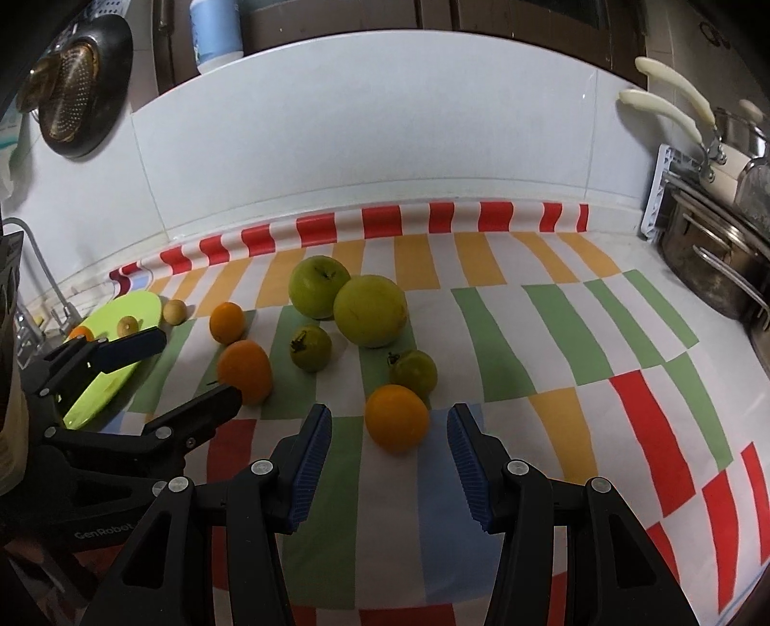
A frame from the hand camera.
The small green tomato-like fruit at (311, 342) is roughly twenty-eight millimetres across.
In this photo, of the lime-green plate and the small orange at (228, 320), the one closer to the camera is the small orange.
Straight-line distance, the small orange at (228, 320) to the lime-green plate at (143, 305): one hundred seventy-two millimetres.
